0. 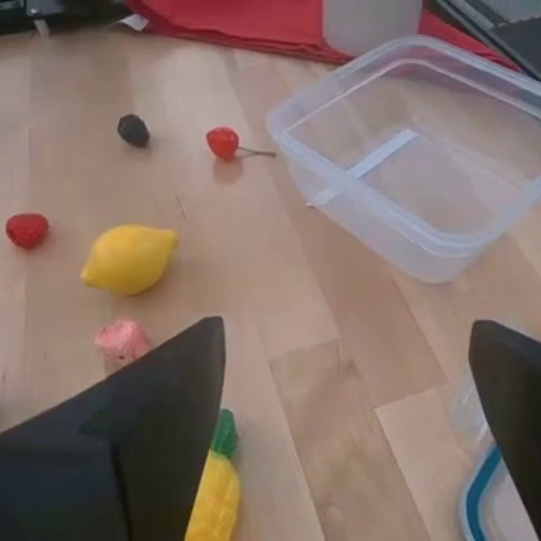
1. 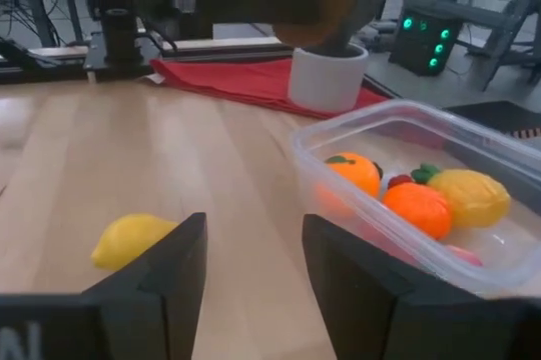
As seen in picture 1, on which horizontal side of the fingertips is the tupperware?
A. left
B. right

B

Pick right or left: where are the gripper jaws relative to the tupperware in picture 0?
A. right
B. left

B

